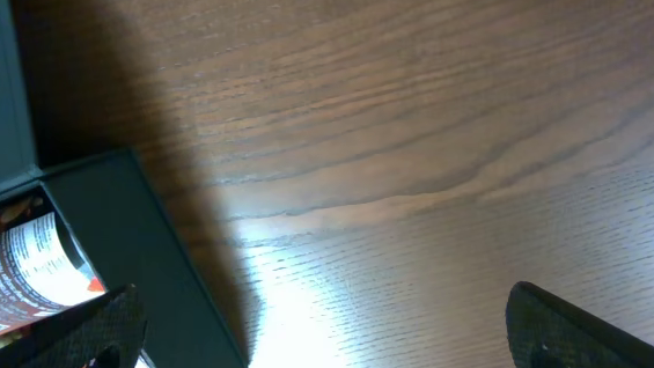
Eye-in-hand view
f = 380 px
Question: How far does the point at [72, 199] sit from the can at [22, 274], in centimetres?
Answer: About 4.6 centimetres.

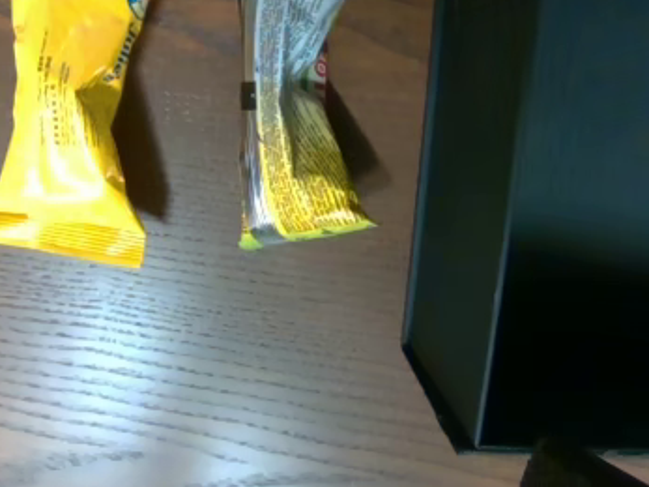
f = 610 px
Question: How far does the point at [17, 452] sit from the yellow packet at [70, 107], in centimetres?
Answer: About 17.2 centimetres.

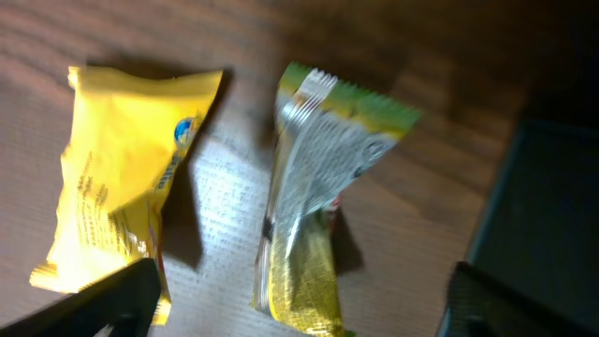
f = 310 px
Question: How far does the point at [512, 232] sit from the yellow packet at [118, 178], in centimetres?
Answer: About 17.7 centimetres.

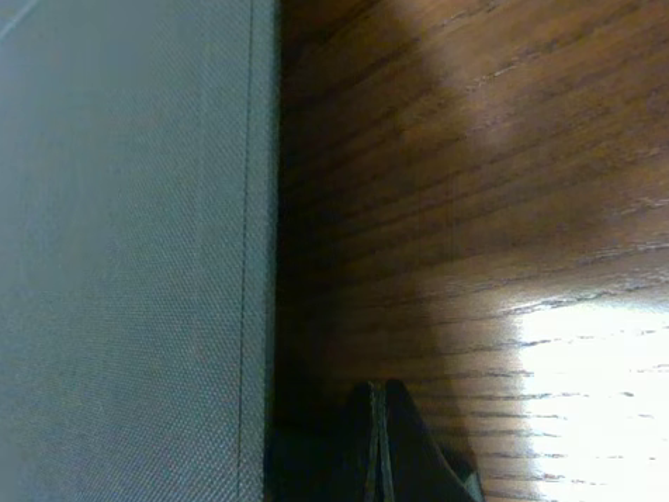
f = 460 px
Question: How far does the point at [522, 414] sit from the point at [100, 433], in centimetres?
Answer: About 10.5 centimetres.

